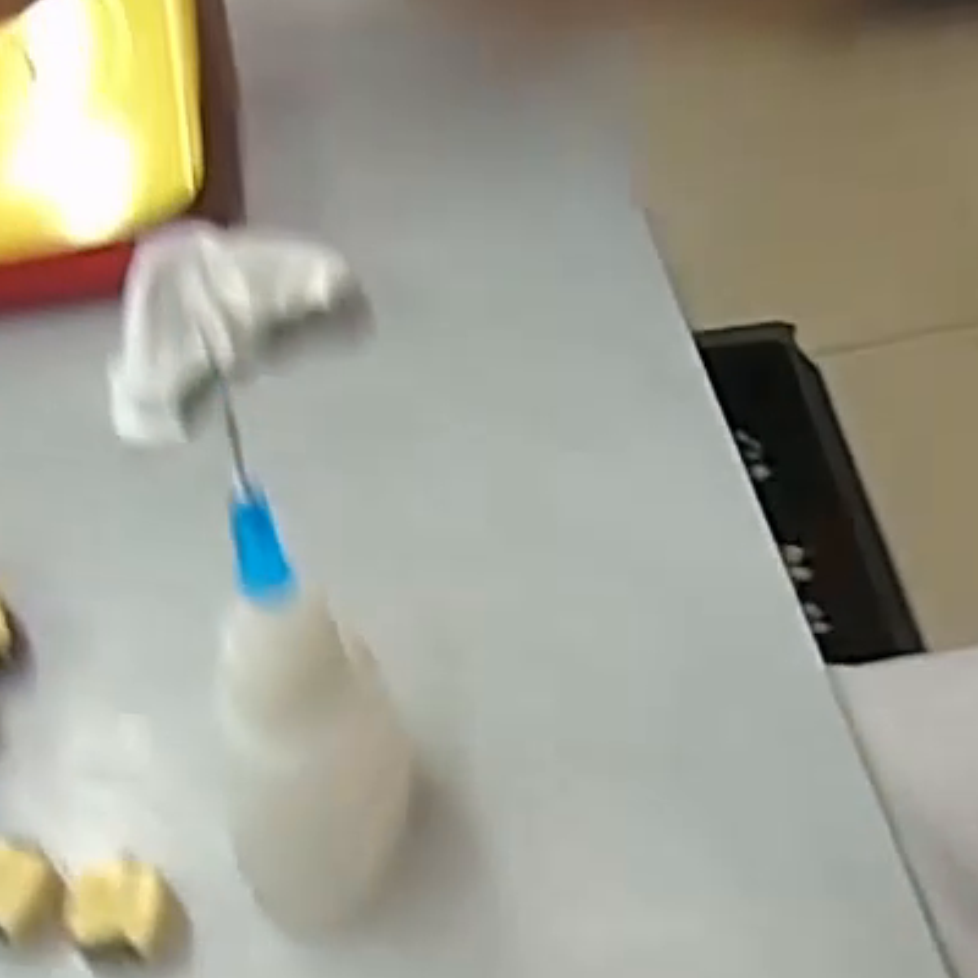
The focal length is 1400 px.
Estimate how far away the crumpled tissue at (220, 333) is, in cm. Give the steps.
Edges: (110, 418), (345, 256)
Physical size ≈ 5.8 cm
Size in the image = √((345 - 110)² + (418 - 256)²) = 285 px
Distance from the camera = focal length × physical size / size in the image = 1400 × 5.8 / 285 = 28.5 cm
